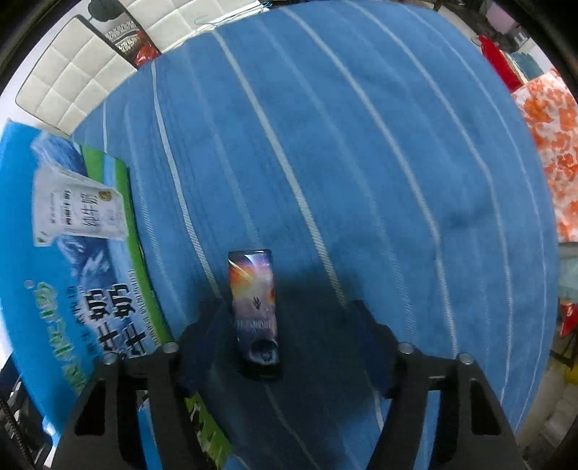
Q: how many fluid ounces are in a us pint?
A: there are 16 us fluid ounces in a us pint.
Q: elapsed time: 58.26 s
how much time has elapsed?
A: 58.26 s
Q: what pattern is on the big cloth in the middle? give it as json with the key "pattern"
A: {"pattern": "stripes"}
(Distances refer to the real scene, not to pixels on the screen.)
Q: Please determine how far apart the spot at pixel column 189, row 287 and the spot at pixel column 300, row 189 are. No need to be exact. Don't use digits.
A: Nine centimetres
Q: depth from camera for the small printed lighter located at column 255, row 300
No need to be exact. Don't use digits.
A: Ten centimetres
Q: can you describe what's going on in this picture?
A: a black gripper is reaching in from the bottom, over a large cloth with a small, slim printed item lying on it. there's a colourful package along the left side. more household stuff shows around the edges.
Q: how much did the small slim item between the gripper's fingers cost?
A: can't tell from the photo
